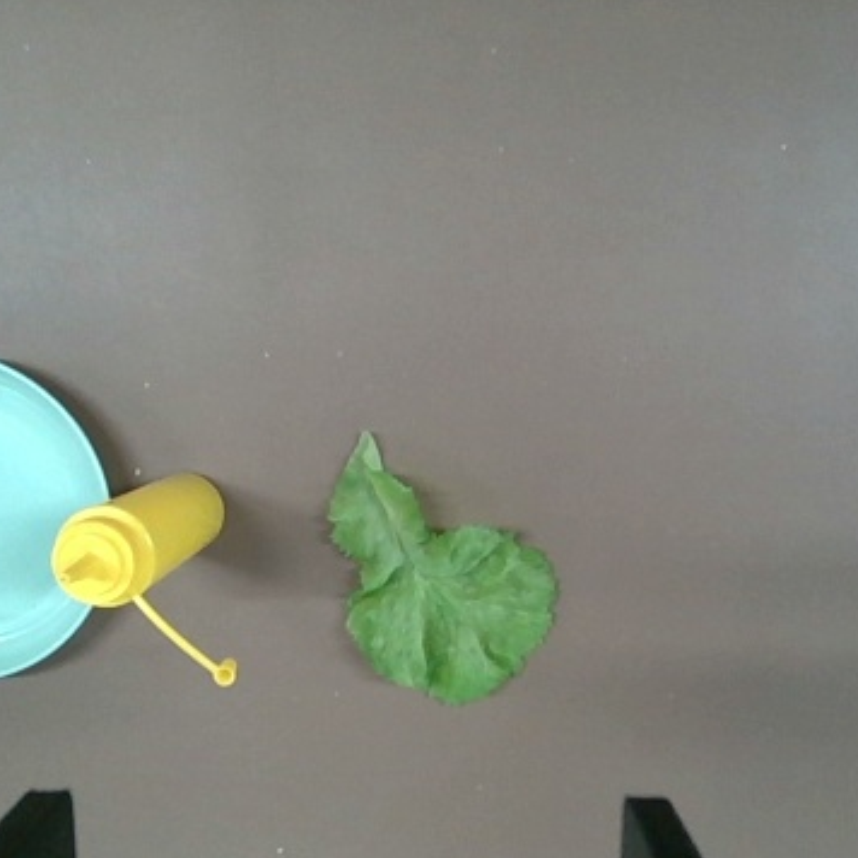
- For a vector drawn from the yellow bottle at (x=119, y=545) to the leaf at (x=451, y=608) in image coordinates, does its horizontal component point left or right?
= right
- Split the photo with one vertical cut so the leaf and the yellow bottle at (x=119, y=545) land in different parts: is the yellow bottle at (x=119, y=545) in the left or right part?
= left
